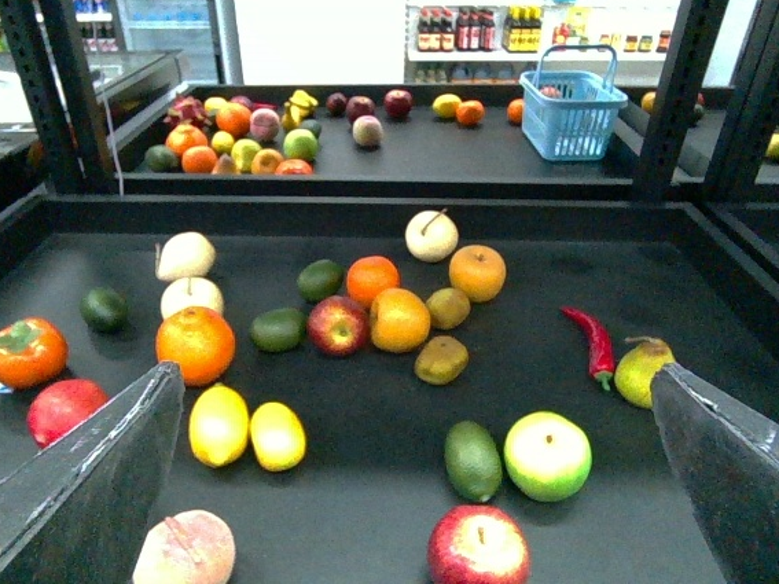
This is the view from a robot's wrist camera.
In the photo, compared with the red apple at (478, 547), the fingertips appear higher.
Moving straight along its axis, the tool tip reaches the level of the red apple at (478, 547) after 20.3 cm.
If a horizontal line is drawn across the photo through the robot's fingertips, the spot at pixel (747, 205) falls above it.
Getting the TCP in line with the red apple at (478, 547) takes 8.5 cm to the right and 37.4 cm down.
